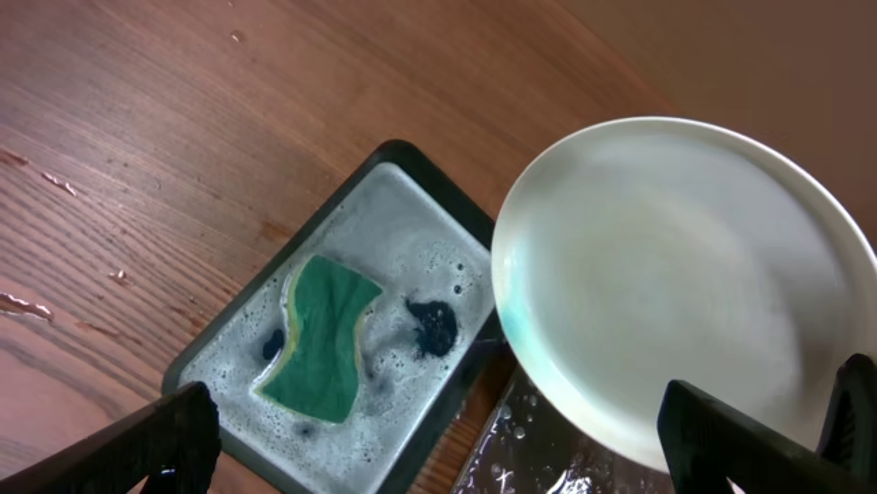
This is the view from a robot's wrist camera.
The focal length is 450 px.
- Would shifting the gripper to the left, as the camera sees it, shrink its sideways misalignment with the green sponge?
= yes
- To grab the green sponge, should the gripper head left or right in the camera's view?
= left
